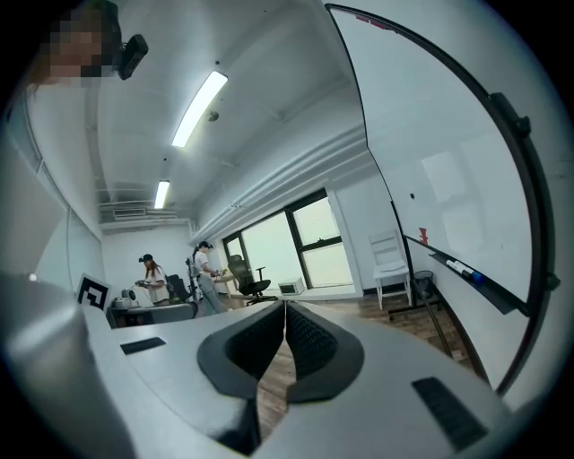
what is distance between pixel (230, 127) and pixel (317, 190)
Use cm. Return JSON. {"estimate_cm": 205.0}
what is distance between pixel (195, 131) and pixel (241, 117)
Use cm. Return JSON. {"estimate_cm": 88.6}
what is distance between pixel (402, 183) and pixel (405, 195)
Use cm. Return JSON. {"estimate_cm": 8.0}
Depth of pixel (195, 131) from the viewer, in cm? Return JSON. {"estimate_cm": 183.4}
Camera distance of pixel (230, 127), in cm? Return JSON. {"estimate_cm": 209.0}
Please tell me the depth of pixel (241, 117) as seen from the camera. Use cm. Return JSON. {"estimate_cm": 196.4}
